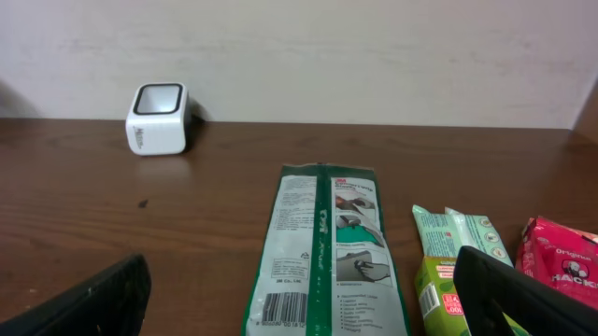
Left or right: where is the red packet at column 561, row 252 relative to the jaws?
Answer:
Right.
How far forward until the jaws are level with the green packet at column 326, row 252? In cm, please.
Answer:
Approximately 16.6 cm.
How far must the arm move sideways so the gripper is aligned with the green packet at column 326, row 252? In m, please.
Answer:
0.029 m to the right.
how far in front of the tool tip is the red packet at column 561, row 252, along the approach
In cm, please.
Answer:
Approximately 15.0 cm.
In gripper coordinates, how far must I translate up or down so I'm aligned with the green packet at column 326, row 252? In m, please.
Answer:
0.130 m down.
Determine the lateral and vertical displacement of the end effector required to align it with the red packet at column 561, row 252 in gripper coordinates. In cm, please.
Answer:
24.5 cm to the right; 11.7 cm down.
